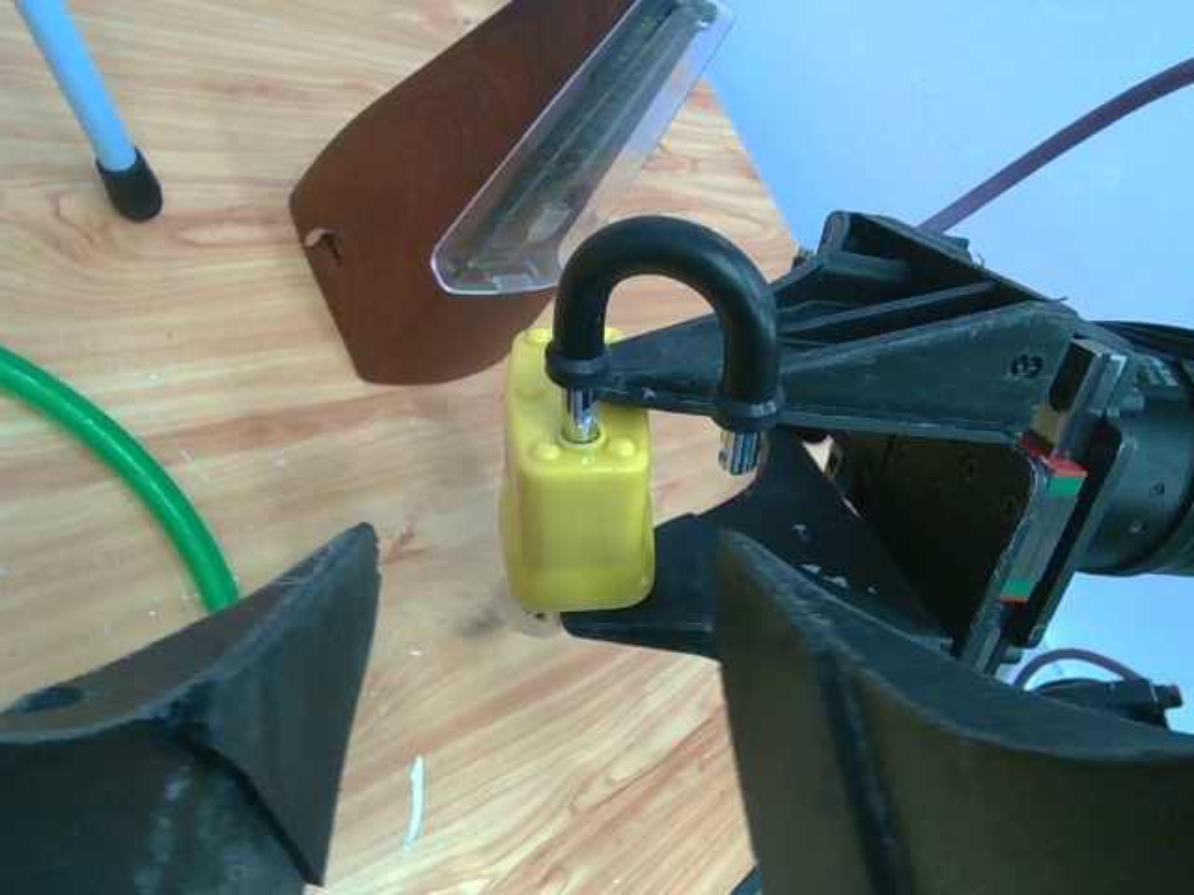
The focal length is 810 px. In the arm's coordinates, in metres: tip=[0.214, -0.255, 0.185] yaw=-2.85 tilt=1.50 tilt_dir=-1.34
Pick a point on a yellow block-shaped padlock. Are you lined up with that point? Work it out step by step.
Yellow block-shaped padlock: pixel (573, 493)
Where the gripper would land if lowered straight down: (544, 549)
Error right in the picture ≈ -0.005 m (as if seen from straight overhead; perspective puts the point's pixel right of the landing spot)
Error up in the picture ≈ 0.003 m
Picture right, in the arm's axes = (cos(yaw), sin(yaw)) = (cos(-2.85), sin(-2.85)) = (-0.958, -0.287)
Picture up, in the arm's axes = (-sin(yaw), cos(yaw)) = (0.287, -0.958)
Move = error right · picture right + error up · picture up = -0.005 · (-0.958, -0.287) + 0.003 · (0.287, -0.958) = (0.006, -0.001) m
Goal = tip + move = (0.214, -0.255) + (0.006, -0.001) = (0.220, -0.256) m
Distance to move = √(0.006² + (-0.001)²) = 0.006 m
Lined up (within 0.02 m)? 0.006 < 0.02, so yes
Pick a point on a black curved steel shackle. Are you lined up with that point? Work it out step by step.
Black curved steel shackle: pixel (644, 247)
Where the gripper would land if lowered straight down: (544, 549)
Error right in the picture ≈ -0.025 m (as if seen from straight overhead; perspective puts the point's pixel right of the landing spot)
Error up in the picture ≈ 0.016 m
Picture right, in the arm's axes = (cos(yaw), sin(yaw)) = (cos(-2.85), sin(-2.85)) = (-0.958, -0.287)
Picture up, in the arm's axes = (-sin(yaw), cos(yaw)) = (0.287, -0.958)
Move = error right · picture right + error up · picture up = -0.025 · (-0.958, -0.287) + 0.016 · (0.287, -0.958) = (0.029, -0.008) m
Goal = tip + move = (0.214, -0.255) + (0.029, -0.008) = (0.243, -0.263) m
Distance to move = √(0.029² + (-0.008)²) = 0.030 m
Lined up (within 0.02 m)? 0.030 ≥ 0.02, so no
